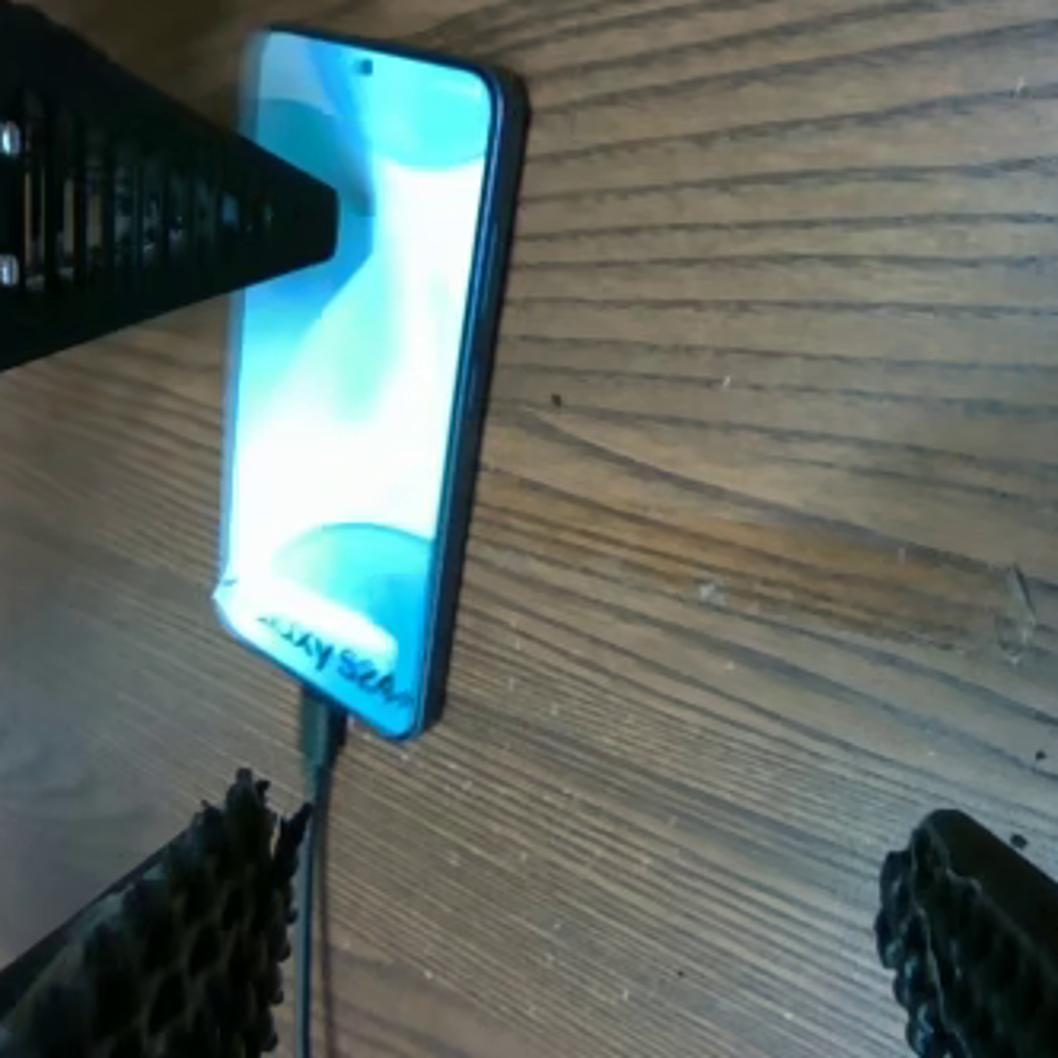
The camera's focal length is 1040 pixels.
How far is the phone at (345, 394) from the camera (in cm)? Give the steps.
True span ≈ 15.5 cm
Opposite edges: (306, 684), (393, 49)
Span in the image = √((393 − 306)² + (684 − 49)²) = 641 px
Distance from the camera = focal length × true span ÷ span in the image = 1040 × 15.5 ÷ 641 = 25.1 cm
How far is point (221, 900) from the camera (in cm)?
7.5
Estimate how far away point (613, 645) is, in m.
0.222
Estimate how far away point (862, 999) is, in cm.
20.5
